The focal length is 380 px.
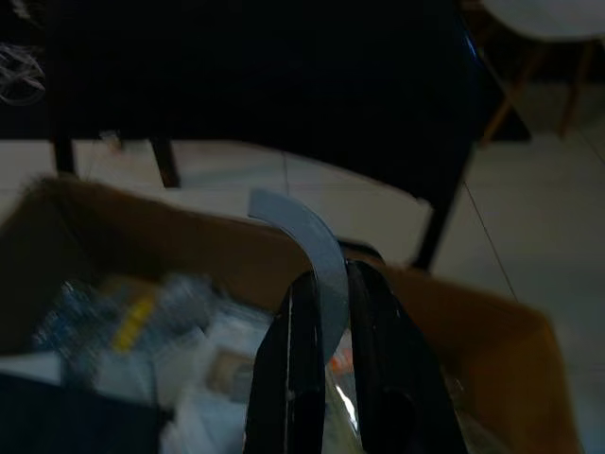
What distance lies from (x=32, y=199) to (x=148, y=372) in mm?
192

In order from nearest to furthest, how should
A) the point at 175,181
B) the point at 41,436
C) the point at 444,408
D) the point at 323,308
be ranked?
1. the point at 444,408
2. the point at 323,308
3. the point at 41,436
4. the point at 175,181

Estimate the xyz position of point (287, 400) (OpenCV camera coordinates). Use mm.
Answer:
(-2, 30, 67)

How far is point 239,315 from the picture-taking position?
1.405 feet

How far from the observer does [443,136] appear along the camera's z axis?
0.360 m

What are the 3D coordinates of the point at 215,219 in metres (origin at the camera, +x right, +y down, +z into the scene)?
(-0.076, -0.003, 0.347)

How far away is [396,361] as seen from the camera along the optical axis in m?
0.072

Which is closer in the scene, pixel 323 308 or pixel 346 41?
pixel 323 308

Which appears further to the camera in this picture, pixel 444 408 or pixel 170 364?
pixel 170 364

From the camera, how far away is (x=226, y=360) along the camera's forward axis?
14.19 inches

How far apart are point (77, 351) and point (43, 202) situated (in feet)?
0.473

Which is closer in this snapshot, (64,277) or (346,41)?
(346,41)

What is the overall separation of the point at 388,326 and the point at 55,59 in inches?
16.30

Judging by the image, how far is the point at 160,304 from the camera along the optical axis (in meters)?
0.387

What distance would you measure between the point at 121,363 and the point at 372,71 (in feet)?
1.174

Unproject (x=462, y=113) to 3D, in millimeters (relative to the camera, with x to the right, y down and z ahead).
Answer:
(146, -98, 350)

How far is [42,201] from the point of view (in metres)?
0.362

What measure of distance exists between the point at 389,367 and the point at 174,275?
1.209 feet

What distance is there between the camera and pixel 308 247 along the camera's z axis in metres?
0.102

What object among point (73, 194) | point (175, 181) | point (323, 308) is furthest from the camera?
point (175, 181)

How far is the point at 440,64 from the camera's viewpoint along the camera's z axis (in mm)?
339

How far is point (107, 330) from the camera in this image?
0.390 meters

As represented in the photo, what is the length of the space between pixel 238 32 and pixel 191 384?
316mm
